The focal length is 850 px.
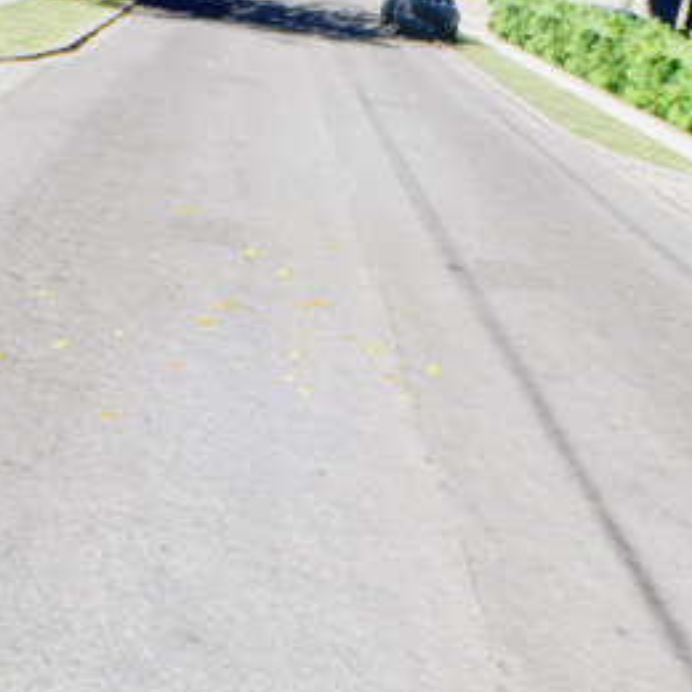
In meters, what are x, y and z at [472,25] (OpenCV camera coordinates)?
(5.38, -13.88, 35.55)

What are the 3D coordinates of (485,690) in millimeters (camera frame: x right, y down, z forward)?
(548, 1349, 3576)

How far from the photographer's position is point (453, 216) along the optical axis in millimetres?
9390

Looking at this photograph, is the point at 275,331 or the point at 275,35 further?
the point at 275,35

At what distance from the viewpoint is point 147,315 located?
232 inches

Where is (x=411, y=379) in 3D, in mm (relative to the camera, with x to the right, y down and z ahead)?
(428, 193, 5813)

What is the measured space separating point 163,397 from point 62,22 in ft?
46.1

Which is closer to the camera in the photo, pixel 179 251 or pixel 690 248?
pixel 179 251

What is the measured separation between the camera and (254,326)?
6.07 meters

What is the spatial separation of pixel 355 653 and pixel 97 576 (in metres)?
1.12

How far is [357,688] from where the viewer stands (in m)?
3.45

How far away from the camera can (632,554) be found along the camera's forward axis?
179 inches

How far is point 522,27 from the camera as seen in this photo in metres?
28.3

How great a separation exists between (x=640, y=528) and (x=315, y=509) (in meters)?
1.79

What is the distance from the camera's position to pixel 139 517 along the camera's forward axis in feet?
13.3

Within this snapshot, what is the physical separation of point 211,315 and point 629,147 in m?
11.0

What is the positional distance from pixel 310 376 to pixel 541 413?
1.54 metres

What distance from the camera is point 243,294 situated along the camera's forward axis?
6522 millimetres

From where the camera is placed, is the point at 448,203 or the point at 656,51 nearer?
the point at 448,203

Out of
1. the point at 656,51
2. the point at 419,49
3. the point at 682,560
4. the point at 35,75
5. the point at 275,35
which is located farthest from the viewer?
the point at 419,49

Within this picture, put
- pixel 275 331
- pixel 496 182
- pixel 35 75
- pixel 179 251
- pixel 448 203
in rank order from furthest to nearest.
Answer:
1. pixel 35 75
2. pixel 496 182
3. pixel 448 203
4. pixel 179 251
5. pixel 275 331

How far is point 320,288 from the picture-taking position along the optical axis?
22.7 ft

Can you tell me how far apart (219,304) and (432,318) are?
1.71m
